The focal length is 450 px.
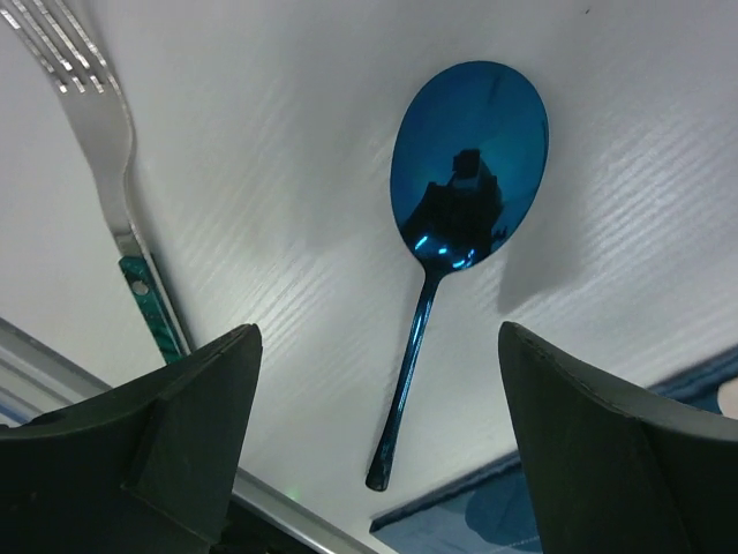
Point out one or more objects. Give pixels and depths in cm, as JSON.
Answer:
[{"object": "silver fork", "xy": [110, 162], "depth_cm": 15.7}, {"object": "blue spoon", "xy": [461, 196], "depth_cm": 12.4}]

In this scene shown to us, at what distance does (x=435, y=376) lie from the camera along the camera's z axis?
0.584 ft

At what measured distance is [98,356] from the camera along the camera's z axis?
22.8 cm

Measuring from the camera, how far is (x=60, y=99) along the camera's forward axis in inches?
5.85

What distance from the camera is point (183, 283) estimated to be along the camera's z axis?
0.183 metres

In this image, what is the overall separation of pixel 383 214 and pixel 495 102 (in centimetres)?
4.8

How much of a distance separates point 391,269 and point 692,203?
88 millimetres

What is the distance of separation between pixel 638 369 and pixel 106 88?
7.81 inches

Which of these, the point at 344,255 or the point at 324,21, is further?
the point at 344,255

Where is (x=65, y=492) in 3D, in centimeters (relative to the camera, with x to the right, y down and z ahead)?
(-4.2, 2.9, 6.0)

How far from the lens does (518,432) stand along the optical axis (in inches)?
5.13

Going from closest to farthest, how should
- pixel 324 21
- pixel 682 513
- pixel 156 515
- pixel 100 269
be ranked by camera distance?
pixel 682 513 < pixel 156 515 < pixel 324 21 < pixel 100 269

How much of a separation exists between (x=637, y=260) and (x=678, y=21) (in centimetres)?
6.2

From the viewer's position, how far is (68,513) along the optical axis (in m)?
0.062

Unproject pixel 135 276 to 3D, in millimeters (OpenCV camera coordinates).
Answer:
(-91, -1, 171)

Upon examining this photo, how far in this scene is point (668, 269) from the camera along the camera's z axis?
131 mm

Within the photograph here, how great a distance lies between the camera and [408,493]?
0.752ft

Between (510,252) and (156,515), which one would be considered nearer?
(156,515)
